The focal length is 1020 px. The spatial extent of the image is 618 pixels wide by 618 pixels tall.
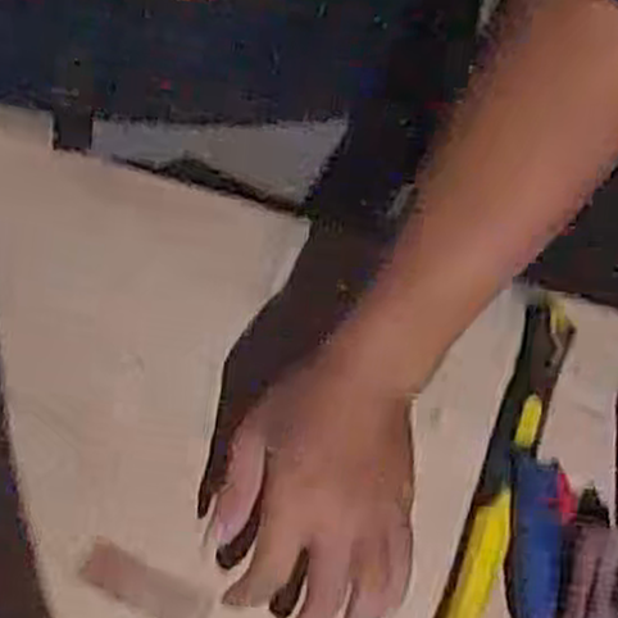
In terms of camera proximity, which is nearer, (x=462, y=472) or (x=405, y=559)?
(x=405, y=559)

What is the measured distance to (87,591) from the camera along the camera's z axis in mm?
566

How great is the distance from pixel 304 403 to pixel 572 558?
19.8cm

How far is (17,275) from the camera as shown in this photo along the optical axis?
63.5cm

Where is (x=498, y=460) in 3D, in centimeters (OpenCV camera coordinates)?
(11.6, 9.4, 62.6)

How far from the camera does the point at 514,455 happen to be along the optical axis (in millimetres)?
628

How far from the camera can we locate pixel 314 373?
1.770 feet

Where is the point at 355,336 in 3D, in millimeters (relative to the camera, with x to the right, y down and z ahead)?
(24, 15, 537)

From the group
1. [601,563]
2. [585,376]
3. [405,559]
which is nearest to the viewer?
[405,559]

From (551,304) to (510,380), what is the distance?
0.189 ft

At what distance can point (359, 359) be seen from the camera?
21.07 inches

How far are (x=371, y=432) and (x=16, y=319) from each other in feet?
0.799

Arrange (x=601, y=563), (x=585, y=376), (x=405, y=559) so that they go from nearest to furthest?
(x=405, y=559)
(x=601, y=563)
(x=585, y=376)

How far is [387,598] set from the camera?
1.694 feet

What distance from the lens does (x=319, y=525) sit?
0.519 metres

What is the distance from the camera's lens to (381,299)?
0.536 m

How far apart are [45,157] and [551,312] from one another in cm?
33.9

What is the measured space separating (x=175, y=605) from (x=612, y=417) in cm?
29.7

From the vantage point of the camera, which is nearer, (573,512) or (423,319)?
(423,319)

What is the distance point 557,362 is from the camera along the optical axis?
0.660 metres

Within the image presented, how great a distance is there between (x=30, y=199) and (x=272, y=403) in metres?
0.223

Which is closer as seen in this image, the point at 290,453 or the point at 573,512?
the point at 290,453

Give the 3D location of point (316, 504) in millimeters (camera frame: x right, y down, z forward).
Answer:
(4, 101, 521)
